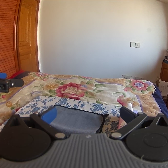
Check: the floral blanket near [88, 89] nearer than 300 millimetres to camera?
No
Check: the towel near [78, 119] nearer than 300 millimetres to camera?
No
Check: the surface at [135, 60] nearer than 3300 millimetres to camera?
Yes
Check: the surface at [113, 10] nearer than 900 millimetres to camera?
No
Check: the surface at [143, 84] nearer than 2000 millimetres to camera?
Yes
